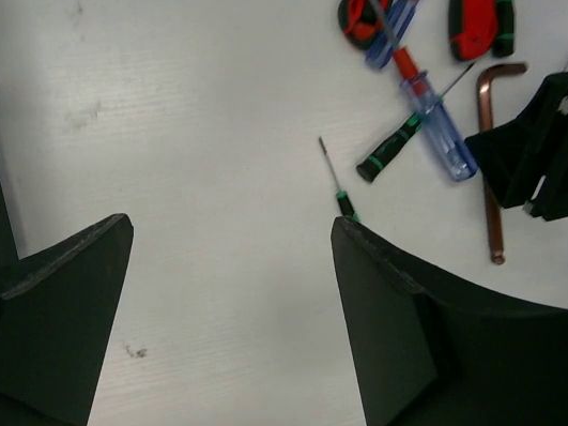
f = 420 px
- What's the horizontal offset of the brown L-shaped hex key from the tool tip in this view? Measure in cm. Number only. Count left as positive.
= -23.9
- teleop check: sideways distance from claw to the blue-and-red screwdriver at (446,140)? Measure in cm. Number only. Count left as positive.
= -16.6
- How far must the end effector move forward until its tips are level with the black-and-green screwdriver at (347,208)? Measure in cm. Number only.
= 11.7
- fingertips to the blue-and-red screwdriver at (446,140), forward component along the gripper's pointing direction only? Measure in cm. Number only.
= 15.3
- Quick one: lateral offset from the jaws to the black-and-green screwdriver at (347,208)? Measure in cm. Number only. Use signs: + is left.
= -8.8
- How much reach is still needed along the approach axis to get level with the brown L-shaped hex key? Measure in cm. Number only.
= 22.3
